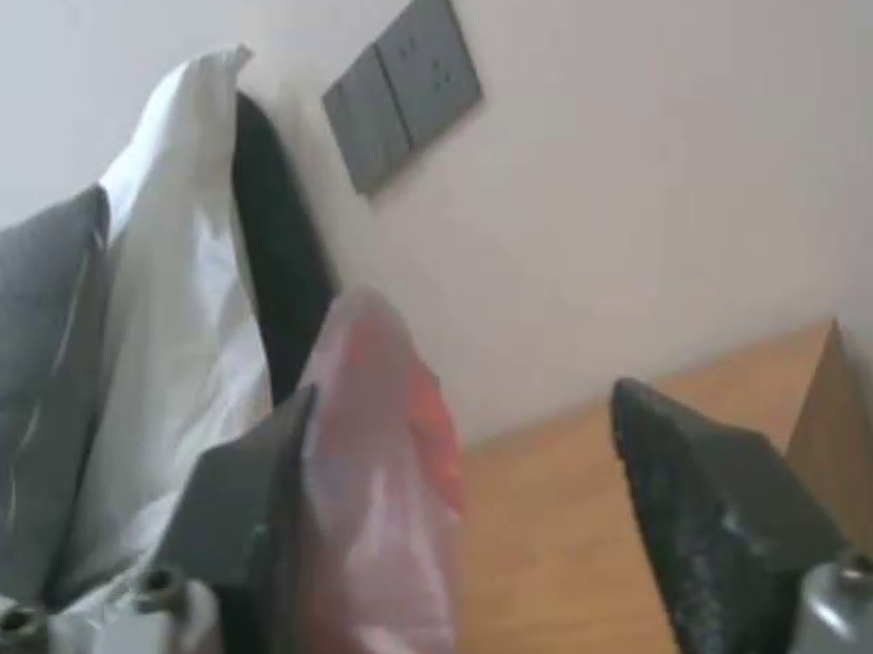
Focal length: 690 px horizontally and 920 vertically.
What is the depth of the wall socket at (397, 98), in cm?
70.2
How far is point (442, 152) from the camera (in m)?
0.674
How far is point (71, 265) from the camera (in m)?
0.706
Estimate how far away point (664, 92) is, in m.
0.537
